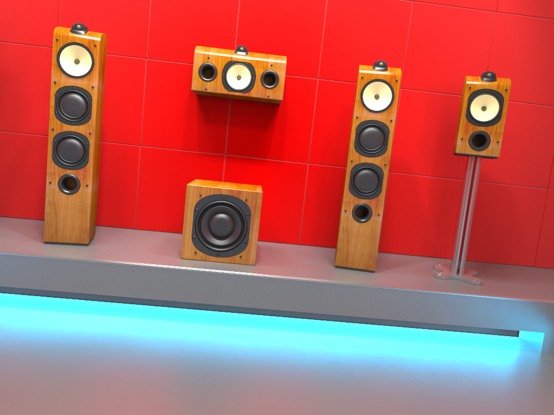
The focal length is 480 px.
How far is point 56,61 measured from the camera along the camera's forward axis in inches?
86.5

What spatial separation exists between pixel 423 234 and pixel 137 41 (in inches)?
80.7

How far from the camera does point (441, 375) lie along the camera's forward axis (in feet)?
6.25

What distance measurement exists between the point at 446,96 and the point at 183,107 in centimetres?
156

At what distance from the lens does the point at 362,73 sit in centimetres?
233

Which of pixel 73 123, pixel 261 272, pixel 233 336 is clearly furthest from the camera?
pixel 73 123

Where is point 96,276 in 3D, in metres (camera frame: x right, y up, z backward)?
(-0.79, -0.30, -2.11)

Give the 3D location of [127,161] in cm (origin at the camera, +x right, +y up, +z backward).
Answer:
(-88, 27, -283)

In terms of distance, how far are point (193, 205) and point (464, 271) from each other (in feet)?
4.86

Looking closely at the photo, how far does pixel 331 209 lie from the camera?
2924 mm

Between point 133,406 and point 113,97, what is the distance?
6.16ft

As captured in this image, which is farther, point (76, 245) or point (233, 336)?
point (76, 245)

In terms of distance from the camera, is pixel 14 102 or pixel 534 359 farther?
pixel 14 102

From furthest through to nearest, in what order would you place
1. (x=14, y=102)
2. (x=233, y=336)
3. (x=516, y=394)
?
(x=14, y=102)
(x=233, y=336)
(x=516, y=394)

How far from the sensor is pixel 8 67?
8.94 feet

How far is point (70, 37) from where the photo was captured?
2.20 m

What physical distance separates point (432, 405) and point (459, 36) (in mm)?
2128

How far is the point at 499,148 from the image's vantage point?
234 cm

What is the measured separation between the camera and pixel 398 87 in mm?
2311

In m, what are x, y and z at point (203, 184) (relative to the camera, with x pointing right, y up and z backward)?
(-0.36, 0.11, -2.33)

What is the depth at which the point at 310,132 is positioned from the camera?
9.37 feet

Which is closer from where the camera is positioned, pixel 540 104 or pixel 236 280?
pixel 236 280

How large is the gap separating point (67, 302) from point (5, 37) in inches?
61.8
